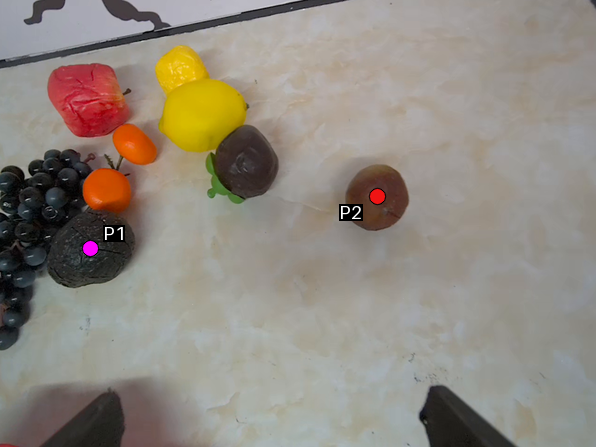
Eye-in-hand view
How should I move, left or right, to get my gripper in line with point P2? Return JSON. {"answer": "right"}
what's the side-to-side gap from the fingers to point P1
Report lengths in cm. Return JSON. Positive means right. {"right_cm": -15.2}
